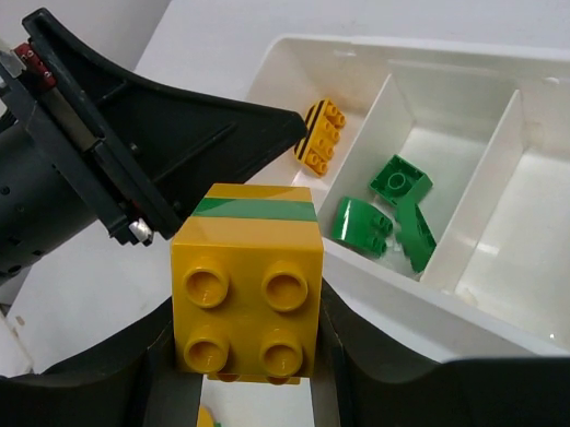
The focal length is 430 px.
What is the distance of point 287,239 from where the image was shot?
9.1 centimetres

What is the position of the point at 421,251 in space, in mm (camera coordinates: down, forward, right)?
(26, 298, 93)

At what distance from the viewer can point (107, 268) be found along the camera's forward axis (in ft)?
1.732

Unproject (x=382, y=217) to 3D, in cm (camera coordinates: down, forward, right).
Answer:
(0.3, 31.6, 7.0)

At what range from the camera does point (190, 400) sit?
4.20 inches

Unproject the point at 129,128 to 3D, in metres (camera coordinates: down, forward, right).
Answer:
(-0.035, 0.178, -0.064)

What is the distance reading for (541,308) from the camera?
26.2 cm

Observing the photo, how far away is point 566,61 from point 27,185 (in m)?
0.255

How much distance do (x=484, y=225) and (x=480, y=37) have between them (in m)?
0.166

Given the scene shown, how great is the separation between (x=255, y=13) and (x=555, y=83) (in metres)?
0.405

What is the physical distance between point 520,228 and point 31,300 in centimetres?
62.1

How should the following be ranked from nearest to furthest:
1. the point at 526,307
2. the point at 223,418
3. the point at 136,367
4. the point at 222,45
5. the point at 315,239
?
the point at 136,367 < the point at 315,239 < the point at 526,307 < the point at 223,418 < the point at 222,45

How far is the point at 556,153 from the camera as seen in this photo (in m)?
0.286

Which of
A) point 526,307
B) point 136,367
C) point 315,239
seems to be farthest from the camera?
point 526,307

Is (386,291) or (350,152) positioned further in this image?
(386,291)

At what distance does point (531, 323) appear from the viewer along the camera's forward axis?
0.263 metres

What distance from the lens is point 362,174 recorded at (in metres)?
0.323

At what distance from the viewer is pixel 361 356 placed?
0.252ft

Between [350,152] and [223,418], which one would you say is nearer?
[350,152]

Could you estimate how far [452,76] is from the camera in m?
0.274

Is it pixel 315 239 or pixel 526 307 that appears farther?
pixel 526 307

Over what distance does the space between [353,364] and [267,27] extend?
0.512m

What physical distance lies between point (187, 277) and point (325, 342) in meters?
0.032
